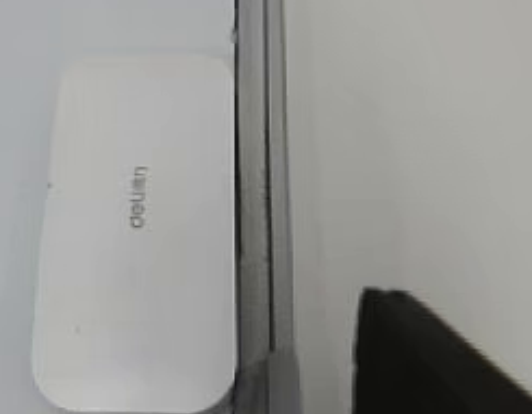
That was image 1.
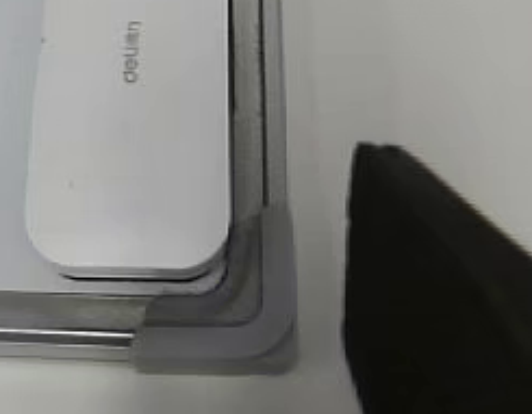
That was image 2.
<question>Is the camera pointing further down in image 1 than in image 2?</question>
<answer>No</answer>
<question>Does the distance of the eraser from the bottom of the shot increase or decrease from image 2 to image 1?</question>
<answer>Decrease</answer>
